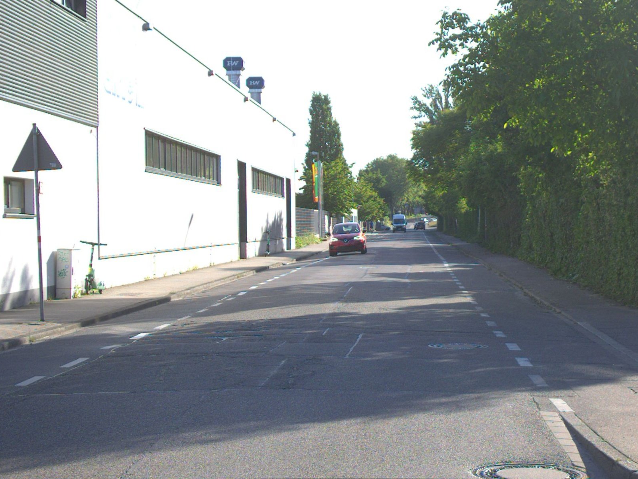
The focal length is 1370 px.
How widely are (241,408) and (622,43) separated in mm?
13593

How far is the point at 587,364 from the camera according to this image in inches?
624

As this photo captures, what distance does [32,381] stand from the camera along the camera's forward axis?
14348 mm

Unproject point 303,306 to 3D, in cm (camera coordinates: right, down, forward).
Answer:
(-29, 125, 2576)

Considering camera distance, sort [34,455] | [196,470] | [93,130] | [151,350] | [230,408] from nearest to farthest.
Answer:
[196,470], [34,455], [230,408], [151,350], [93,130]

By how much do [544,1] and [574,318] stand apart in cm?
581

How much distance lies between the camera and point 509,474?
28.9 ft

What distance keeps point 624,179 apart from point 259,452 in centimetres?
2077

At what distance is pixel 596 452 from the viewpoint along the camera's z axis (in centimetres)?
944

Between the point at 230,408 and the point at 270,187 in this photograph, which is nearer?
the point at 230,408

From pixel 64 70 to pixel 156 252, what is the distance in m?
10.4

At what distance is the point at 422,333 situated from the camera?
19.4 metres

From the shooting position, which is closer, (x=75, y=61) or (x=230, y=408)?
(x=230, y=408)

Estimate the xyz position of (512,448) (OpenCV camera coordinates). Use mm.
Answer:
(1360, 1456, 9600)

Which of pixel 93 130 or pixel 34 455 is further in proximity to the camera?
pixel 93 130

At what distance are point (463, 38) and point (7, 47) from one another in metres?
8.34

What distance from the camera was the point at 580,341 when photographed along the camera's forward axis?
62.7 feet

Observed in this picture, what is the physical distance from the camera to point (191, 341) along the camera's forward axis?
1880cm

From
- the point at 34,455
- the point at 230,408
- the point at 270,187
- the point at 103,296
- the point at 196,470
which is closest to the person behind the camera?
the point at 196,470

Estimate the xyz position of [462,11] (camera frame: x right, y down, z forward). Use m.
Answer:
(2.67, -4.22, 25.47)

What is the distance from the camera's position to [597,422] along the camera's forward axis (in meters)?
10.9

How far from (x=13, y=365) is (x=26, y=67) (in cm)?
1088

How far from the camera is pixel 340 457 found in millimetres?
9243
